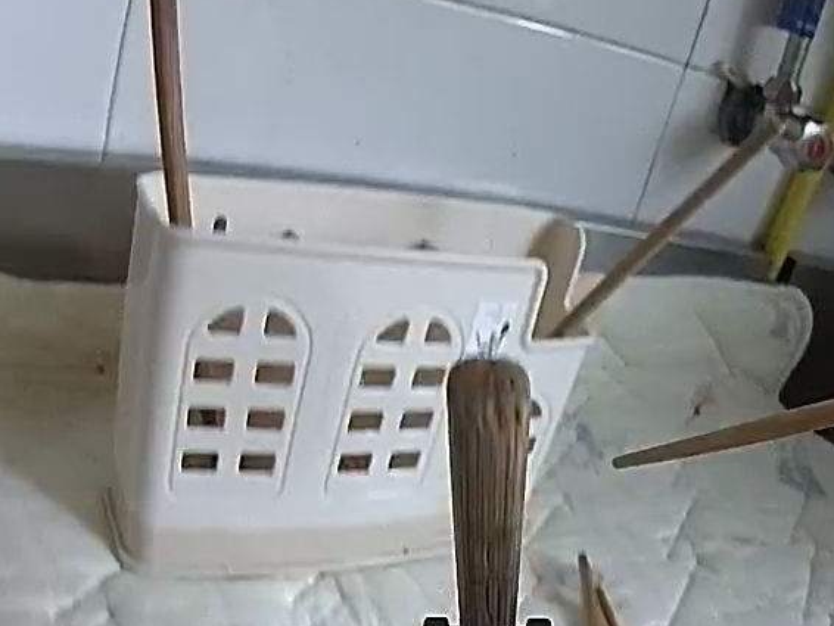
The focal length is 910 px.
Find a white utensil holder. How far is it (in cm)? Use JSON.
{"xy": [299, 332], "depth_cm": 30.9}
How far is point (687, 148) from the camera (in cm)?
56.9
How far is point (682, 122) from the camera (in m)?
0.557
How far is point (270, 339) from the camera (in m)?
0.306
